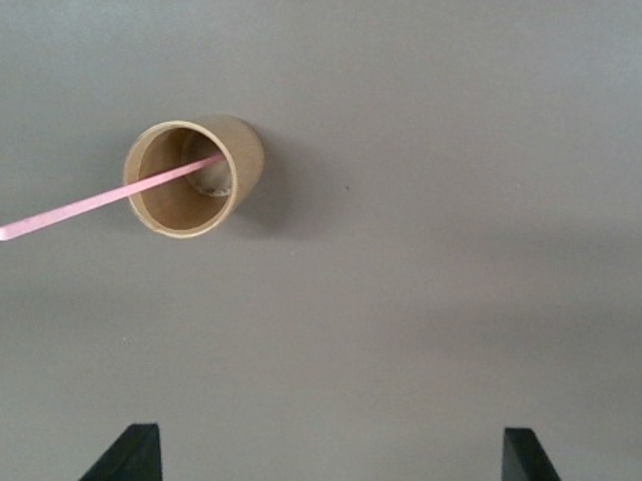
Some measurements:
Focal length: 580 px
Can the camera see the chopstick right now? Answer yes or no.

Yes.

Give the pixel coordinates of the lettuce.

I'd need a view that shows the lettuce, and this one doesn't.

